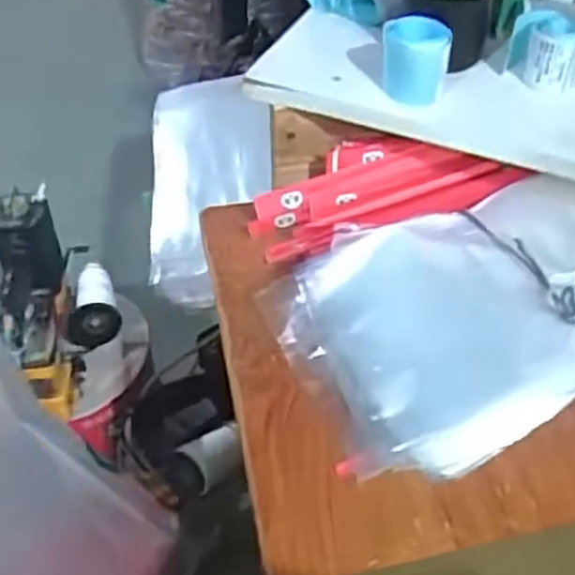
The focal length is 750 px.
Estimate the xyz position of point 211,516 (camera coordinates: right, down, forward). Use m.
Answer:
(-0.106, 0.324, 1.083)

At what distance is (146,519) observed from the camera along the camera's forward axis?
32.78 inches

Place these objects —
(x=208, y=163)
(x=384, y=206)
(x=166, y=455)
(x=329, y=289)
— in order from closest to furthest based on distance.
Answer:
(x=329, y=289), (x=384, y=206), (x=166, y=455), (x=208, y=163)

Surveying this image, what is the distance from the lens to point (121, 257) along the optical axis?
160.8cm

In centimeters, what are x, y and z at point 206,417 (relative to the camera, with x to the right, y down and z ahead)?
(-10.7, 17.5, 102.8)

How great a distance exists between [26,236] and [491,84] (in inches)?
23.31

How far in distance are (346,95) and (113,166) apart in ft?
4.530

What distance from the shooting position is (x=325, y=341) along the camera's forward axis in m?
0.577

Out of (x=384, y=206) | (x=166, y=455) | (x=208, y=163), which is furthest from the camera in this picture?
(x=208, y=163)

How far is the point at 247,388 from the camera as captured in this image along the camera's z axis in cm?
58.9

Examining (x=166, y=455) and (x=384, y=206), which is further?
(x=166, y=455)

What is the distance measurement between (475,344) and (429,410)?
6.6 cm

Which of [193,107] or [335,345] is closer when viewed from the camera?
[335,345]

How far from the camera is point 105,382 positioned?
1.083 metres

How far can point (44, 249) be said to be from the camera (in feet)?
3.180

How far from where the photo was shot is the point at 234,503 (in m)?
1.079

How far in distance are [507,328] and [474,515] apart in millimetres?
140

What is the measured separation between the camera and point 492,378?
0.528 metres

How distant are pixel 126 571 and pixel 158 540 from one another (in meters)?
0.047

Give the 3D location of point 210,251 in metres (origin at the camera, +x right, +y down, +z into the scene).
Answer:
(-0.070, -0.033, 0.696)

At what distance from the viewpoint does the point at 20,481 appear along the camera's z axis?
0.776 m

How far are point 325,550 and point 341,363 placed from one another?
0.138 metres
